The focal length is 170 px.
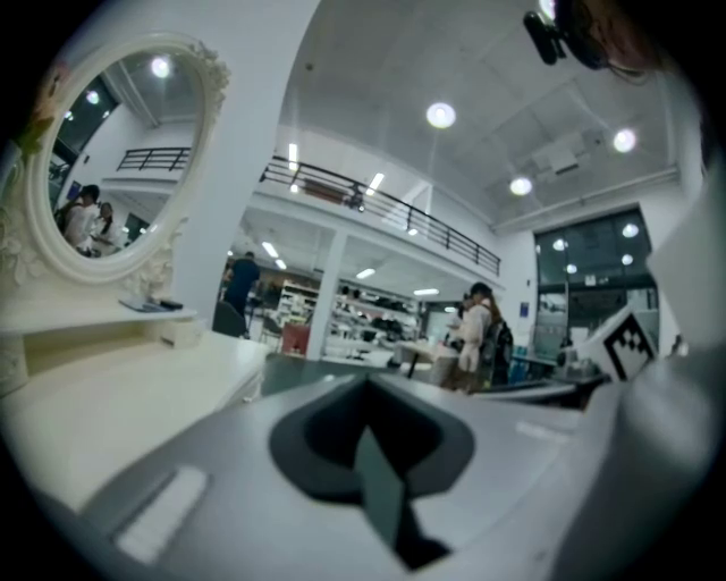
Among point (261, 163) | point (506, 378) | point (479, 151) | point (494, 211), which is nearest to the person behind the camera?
point (261, 163)

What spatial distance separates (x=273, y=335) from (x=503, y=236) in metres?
7.626

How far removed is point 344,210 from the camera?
3.015m

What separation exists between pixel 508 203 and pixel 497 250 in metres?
1.666

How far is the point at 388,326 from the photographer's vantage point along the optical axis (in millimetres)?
3461

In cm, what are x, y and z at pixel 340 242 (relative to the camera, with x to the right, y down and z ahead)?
(-42.4, -82.8, 300.2)

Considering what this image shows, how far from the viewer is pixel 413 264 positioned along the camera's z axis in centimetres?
394.5

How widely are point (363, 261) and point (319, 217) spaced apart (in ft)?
5.686

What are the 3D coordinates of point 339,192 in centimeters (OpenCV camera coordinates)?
(-49.7, -193.5, 316.6)

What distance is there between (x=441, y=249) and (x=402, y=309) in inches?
66.39

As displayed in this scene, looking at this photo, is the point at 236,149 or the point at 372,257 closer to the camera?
the point at 236,149

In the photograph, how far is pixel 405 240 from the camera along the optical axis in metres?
3.429

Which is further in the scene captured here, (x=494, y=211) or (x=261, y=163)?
(x=494, y=211)

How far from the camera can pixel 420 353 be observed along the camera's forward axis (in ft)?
5.957

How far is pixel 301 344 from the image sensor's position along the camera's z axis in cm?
290.8

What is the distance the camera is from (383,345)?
3620 millimetres

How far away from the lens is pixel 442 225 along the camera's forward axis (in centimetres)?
390.7

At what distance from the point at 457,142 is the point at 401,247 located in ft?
10.526

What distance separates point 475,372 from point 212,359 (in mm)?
1859

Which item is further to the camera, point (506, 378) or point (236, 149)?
point (506, 378)

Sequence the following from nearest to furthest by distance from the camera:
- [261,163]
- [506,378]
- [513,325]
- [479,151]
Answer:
[261,163]
[506,378]
[479,151]
[513,325]

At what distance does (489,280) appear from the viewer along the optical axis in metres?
4.419

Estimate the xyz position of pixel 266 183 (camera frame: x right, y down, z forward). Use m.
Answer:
(-1.785, -1.908, 2.570)
